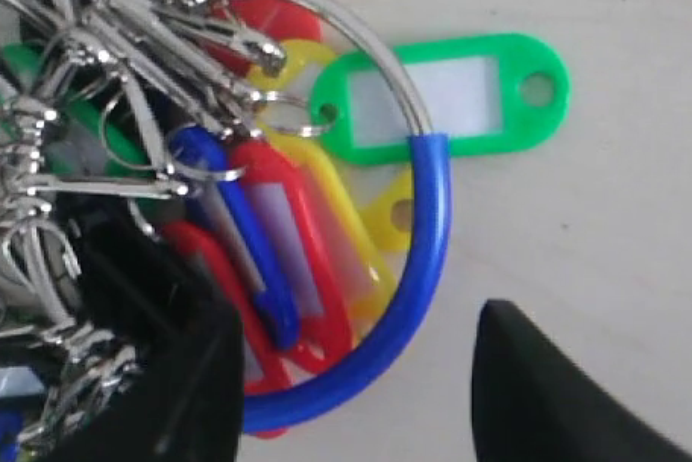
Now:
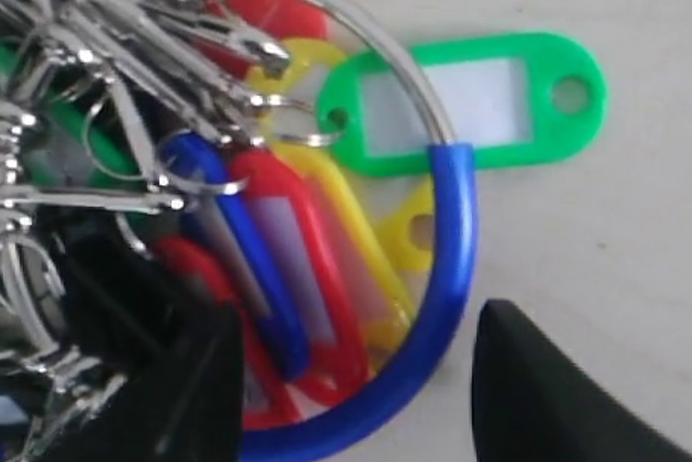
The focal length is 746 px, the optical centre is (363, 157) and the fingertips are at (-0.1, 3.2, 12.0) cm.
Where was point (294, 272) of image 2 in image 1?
[286, 252]
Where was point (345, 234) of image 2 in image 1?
[333, 218]
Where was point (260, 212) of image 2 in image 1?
[256, 197]
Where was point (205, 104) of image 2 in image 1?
[209, 99]
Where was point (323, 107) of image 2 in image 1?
[316, 102]
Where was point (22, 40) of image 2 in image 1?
[46, 42]
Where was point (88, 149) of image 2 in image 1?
[104, 142]
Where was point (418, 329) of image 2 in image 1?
[396, 303]
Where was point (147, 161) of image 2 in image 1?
[157, 152]
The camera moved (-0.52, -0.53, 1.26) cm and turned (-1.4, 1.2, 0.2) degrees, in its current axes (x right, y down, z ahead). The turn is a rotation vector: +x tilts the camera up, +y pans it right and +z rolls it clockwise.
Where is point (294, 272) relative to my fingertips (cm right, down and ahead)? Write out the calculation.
Same point in image 1: (286, 252)
Lens distortion: small
With the camera's turn undone = (286, 252) rotated by (1.4, -1.2, -0.2) degrees = (271, 234)
Disparity in y = 234 - 272 = -38 px
Pixels from centre = 234 - 157 = 77 px
Depth = (focal length * move down - pixels from centre * move ahead) / disparity = (746 * (-0.53) - 77 * 1.26) / (-38) = (-395.38 - 97.02) / (-38) = -492.4 / (-38) = 13.0 cm
Right of the camera = (x - centre x) * depth / focal length = (294 - 363) * 13.0 / 746 = -1.2 cm
Down from the camera = (y - centre y) * depth / focal length = (272 - 157) * 13.0 / 746 = 2.0 cm
From the fingertips = (right, down, depth) - fingertips = (-1.2, 2.0, 13.0) - (-0.1, 3.2, 12.0) = (-1.1, -1.2, 1.0) cm
Is that point where the fingertips would close? maybe
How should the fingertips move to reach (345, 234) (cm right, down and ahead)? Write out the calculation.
Same point in image 1: (333, 218)
Lens distortion: small
With the camera's turn undone = (333, 218) rotated by (1.4, -1.2, -0.2) degrees = (318, 200)
Disparity in y = 200 - 234 = -34 px
Pixels from centre = 200 - 157 = 43 px
Depth = (focal length * move down - pixels from centre * move ahead) / disparity = (746 * (-0.53) - 43 * 1.26) / (-34) = (-395.38 - 54.18) / (-34) = -449.56 / (-34) = 13.2 cm
Right of the camera = (x - centre x) * depth / focal length = (345 - 363) * 13.2 / 746 = -0.3 cm
Down from the camera = (y - centre y) * depth / focal length = (234 - 157) * 13.2 / 746 = 1.4 cm
From the fingertips = (right, down, depth) - fingertips = (-0.3, 1.4, 13.2) - (-0.1, 3.2, 12.0) = (-0.2, -1.8, 1.2) cm
Is that point where the fingertips would close? no
